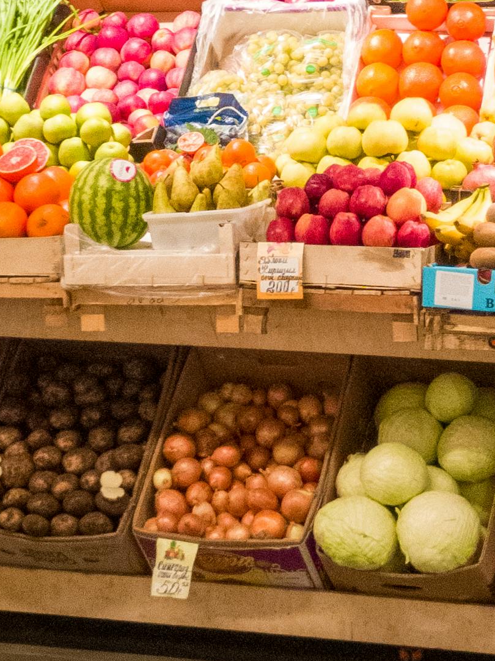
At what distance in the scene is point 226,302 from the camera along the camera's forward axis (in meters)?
3.71

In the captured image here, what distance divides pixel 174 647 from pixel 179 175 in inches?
53.0

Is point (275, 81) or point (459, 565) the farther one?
point (275, 81)

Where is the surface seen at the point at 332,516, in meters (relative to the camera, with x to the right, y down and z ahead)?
(0.22, 0.47, 3.82)

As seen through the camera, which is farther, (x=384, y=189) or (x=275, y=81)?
(x=275, y=81)

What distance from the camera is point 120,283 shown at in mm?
3740

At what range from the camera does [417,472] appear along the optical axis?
3.87 meters

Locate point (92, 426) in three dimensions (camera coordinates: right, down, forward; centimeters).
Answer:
(-44, 27, 428)

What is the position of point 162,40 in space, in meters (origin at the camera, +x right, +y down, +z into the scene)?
(-0.29, -0.99, 4.95)

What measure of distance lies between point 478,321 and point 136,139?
140 centimetres

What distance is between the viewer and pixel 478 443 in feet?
12.9

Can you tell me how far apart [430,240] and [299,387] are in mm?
941

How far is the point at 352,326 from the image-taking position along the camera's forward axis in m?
3.75

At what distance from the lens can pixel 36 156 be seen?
402 cm

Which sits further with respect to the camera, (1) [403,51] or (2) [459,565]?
(1) [403,51]

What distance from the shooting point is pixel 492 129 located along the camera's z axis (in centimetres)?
408

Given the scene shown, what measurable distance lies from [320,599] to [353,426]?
19.3 inches

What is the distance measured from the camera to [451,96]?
167 inches

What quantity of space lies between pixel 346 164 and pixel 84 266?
29.0 inches

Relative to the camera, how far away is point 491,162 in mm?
3986

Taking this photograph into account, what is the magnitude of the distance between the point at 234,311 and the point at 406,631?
95 cm
